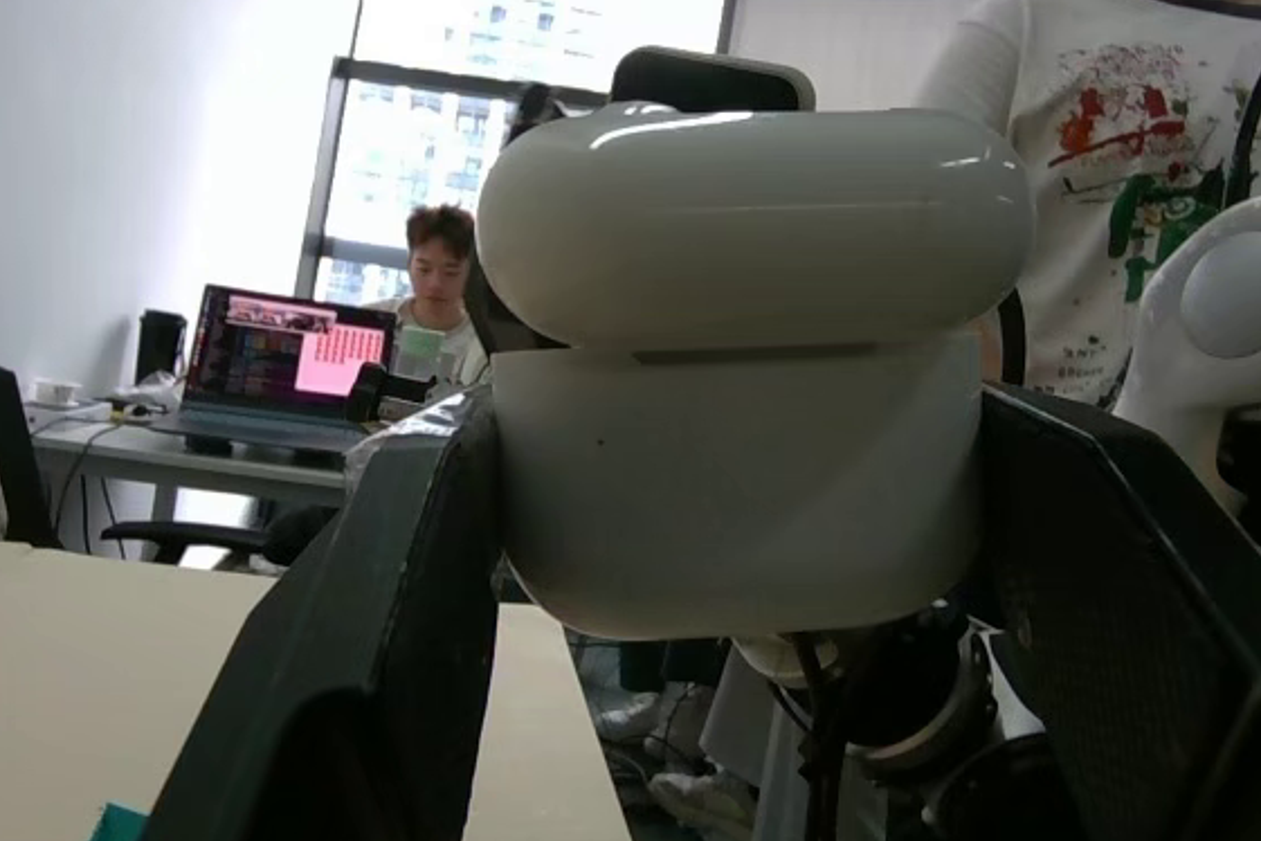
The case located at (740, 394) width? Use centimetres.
Maybe 5.1 centimetres.
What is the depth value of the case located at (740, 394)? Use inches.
Around 3.5 inches.
